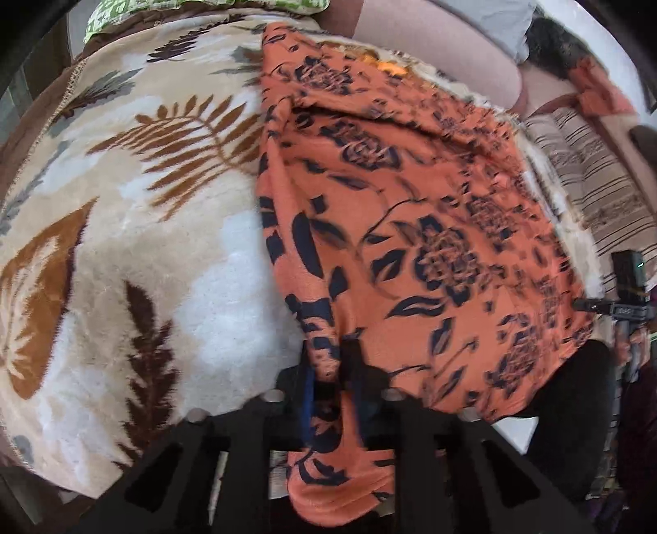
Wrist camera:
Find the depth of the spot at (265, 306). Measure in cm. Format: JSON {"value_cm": 12.4}
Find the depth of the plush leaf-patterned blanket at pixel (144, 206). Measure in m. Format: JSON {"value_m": 0.121}
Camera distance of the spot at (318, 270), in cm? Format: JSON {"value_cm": 11.1}
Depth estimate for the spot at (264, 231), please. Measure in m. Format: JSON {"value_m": 0.127}
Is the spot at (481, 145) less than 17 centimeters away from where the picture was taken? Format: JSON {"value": false}
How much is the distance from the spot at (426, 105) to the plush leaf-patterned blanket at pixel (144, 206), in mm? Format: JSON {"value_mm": 330}
